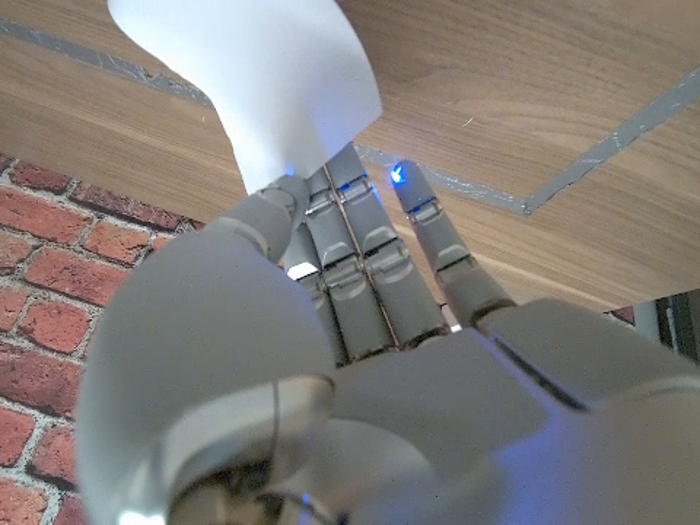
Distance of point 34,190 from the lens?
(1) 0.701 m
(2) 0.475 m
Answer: (2) 0.475 m
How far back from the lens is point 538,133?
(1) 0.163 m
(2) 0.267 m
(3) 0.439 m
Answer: (2) 0.267 m
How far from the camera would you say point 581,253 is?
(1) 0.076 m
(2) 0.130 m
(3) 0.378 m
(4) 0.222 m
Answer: (3) 0.378 m
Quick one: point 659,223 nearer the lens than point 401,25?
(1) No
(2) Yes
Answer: (1) No
